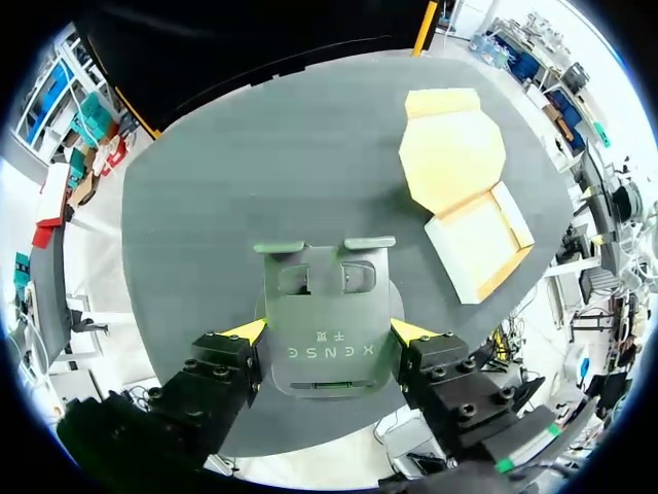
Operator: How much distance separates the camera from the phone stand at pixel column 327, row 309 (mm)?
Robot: Depth: 100 mm.
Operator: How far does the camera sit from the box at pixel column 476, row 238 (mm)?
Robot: It's about 313 mm away.
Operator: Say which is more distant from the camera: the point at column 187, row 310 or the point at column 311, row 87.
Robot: The point at column 311, row 87 is the farther one.
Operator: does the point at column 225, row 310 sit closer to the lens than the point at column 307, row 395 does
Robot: No
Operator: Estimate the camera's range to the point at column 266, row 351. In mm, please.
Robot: Close to 93 mm.
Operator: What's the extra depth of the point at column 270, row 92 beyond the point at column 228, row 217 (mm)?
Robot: About 72 mm.
